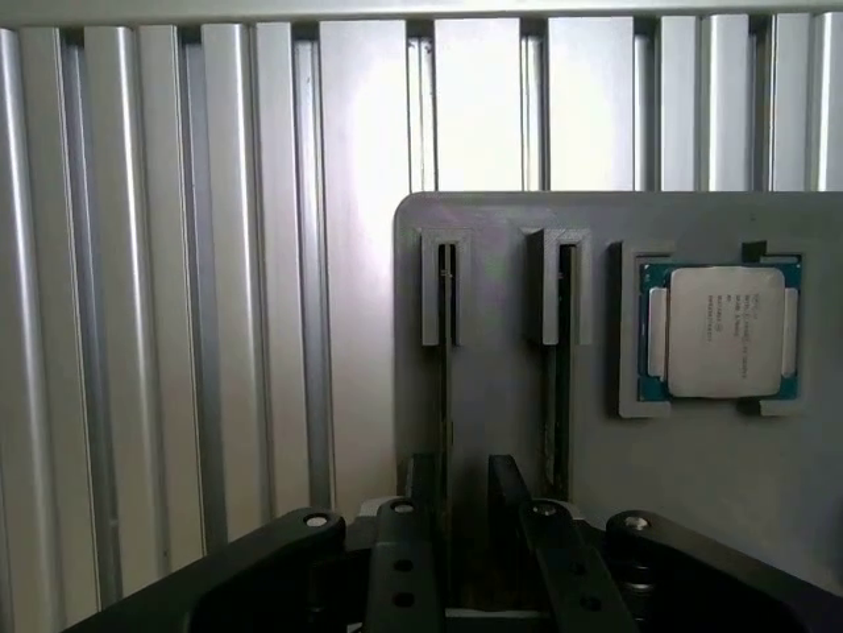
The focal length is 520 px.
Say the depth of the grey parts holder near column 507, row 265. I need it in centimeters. 17.7 centimeters
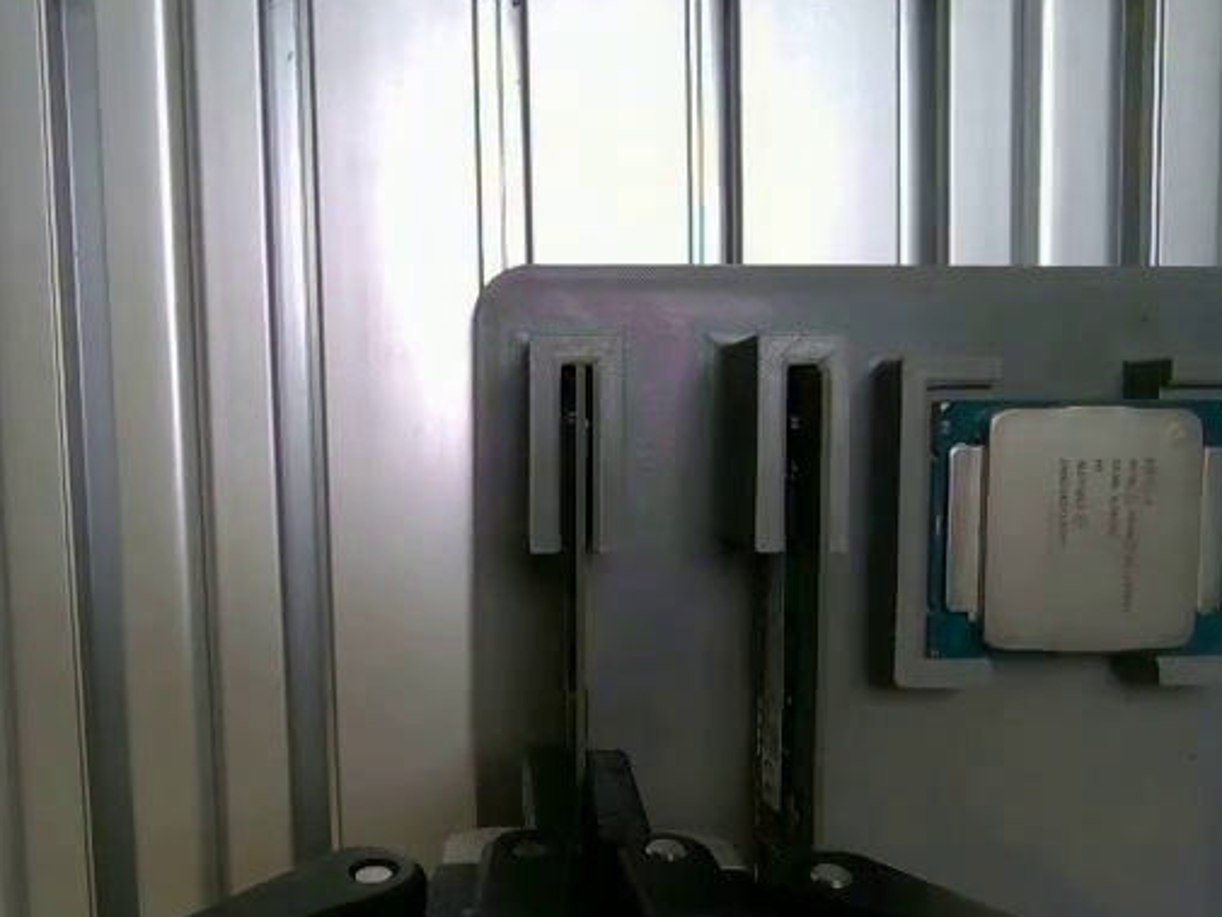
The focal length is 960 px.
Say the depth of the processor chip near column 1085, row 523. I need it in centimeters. 16.1 centimeters
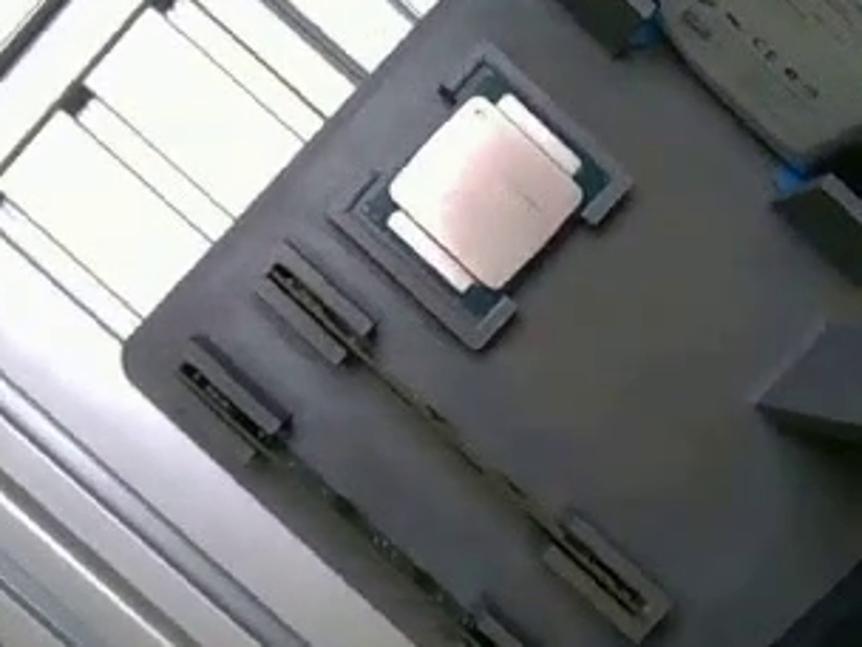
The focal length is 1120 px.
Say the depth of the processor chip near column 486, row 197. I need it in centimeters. 30.3 centimeters
